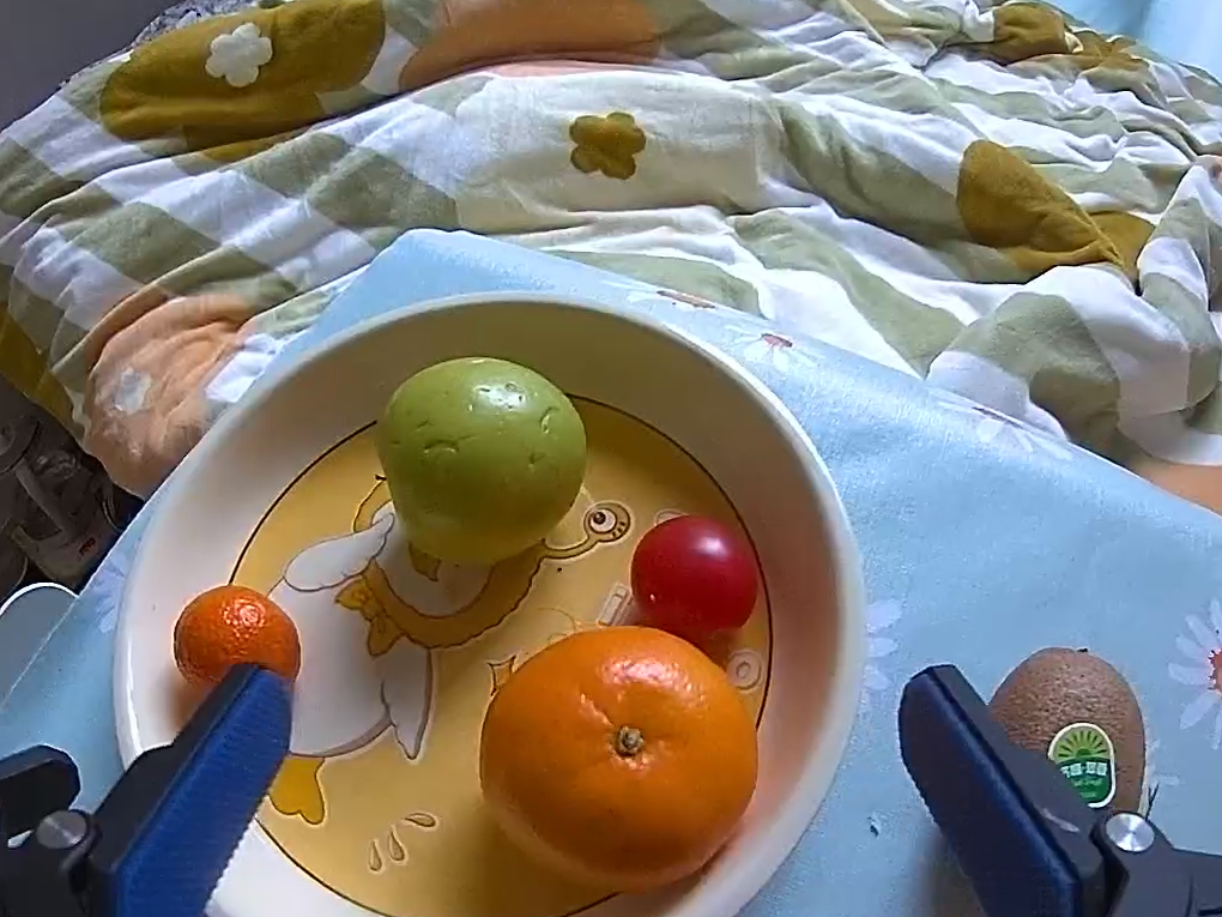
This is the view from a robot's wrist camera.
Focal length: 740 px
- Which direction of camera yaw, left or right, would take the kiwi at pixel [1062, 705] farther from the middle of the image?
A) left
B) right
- A)
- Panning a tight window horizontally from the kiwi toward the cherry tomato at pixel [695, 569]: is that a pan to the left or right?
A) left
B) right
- A)
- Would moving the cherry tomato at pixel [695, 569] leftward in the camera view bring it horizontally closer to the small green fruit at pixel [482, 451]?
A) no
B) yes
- B)
